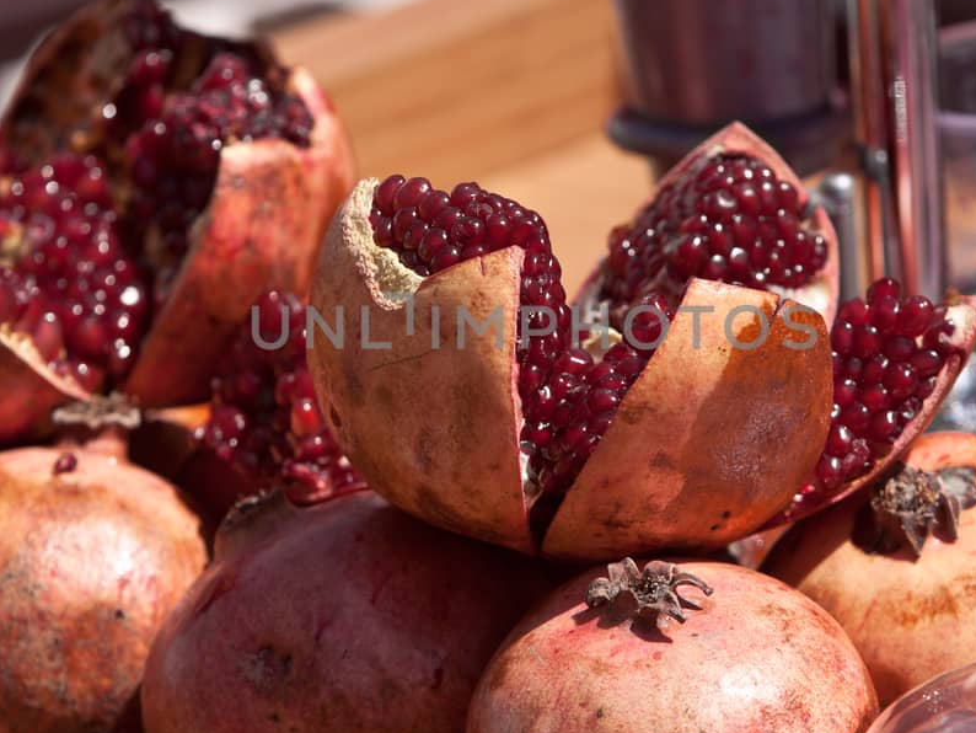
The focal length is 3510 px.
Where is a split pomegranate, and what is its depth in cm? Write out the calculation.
Position in the image: (617, 363)
Endpoints: (310, 357), (959, 368)
Size in pixels = √((959 − 310)² + (368 − 357)²) = 649 px
Real size ≈ 12.5 cm
Depth = focal length × real size ÷ size in pixels = 3510 × 12.5 ÷ 649 = 67.6 cm
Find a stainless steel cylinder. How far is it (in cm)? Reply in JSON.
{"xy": [890, 63], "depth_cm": 80.9}
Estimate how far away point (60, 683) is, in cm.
72.4
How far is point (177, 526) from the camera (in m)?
0.74
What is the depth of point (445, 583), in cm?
69.8
